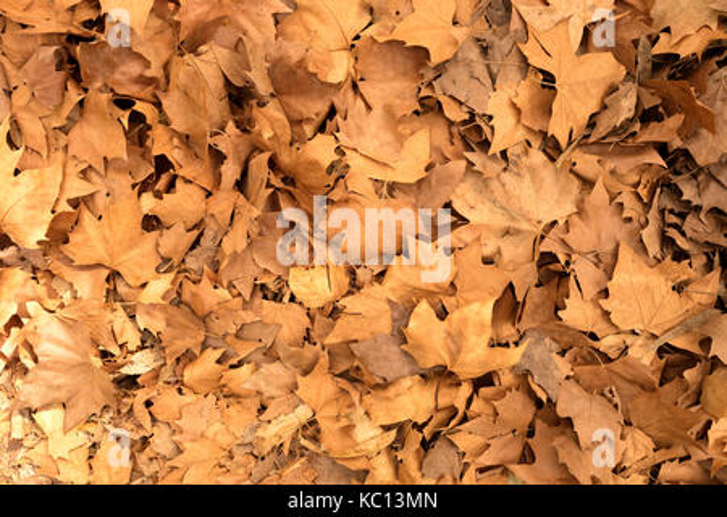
Hey, how wide's the dried maple leaf at (517, 202)?
=> 14.7 centimeters
